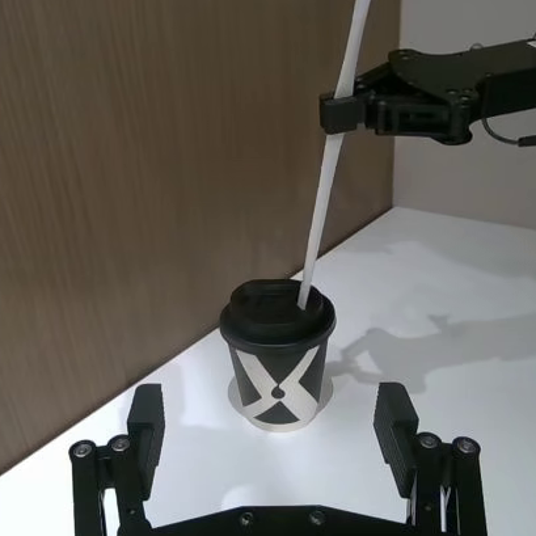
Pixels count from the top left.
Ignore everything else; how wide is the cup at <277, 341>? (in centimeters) 7.2 centimeters
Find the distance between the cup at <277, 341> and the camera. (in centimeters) 37.0 centimeters
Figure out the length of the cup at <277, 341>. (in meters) 0.122 meters
